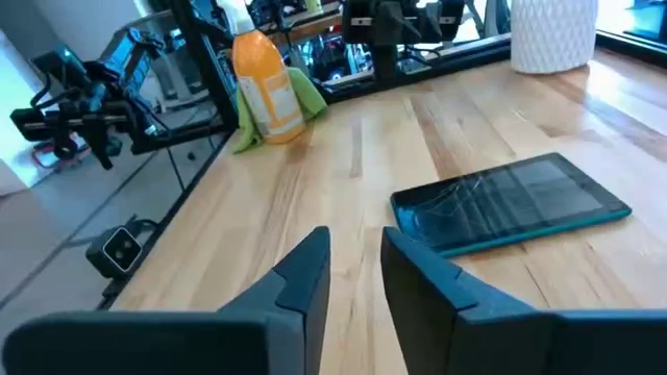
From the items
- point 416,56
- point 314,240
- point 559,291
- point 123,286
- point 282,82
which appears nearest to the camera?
point 314,240

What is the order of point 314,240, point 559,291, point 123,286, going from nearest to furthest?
point 314,240
point 559,291
point 123,286

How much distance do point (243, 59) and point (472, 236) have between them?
0.45 m

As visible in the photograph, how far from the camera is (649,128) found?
1.222 ft

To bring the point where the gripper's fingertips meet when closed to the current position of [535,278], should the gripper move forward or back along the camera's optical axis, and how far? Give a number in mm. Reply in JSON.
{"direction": "forward", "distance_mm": 155}

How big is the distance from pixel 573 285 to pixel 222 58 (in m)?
0.72

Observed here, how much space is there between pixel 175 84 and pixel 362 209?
306.3 cm

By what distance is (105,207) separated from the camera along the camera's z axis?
262.3 cm

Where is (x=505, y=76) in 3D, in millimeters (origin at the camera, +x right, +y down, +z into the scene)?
(307, -198, 599)

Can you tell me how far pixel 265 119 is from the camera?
23.57 inches

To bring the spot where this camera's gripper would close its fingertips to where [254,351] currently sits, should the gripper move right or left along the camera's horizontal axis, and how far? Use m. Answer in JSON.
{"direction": "left", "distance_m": 0.019}

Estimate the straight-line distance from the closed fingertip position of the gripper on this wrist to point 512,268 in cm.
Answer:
22.3

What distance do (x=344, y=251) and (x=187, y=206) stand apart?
0.30 meters

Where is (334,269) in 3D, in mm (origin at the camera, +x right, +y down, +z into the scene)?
(1, 80, 334)

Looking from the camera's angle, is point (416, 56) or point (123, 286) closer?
point (123, 286)

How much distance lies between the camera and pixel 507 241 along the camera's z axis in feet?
0.97

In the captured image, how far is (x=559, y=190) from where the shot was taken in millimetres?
328

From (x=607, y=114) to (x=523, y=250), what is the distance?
26.6 cm

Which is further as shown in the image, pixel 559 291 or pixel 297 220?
pixel 297 220

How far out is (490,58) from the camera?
0.67 m

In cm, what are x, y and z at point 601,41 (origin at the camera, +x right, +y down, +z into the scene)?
(46.7, -25.5, 58.2)

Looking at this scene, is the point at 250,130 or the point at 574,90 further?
the point at 250,130

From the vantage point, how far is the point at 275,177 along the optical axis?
1.731ft

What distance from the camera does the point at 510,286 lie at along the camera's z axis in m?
0.26

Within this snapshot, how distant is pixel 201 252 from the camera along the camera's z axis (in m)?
0.42

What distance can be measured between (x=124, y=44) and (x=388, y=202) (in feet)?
2.80

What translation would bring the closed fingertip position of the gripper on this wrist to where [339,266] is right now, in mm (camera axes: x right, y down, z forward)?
(-5, 59, 227)
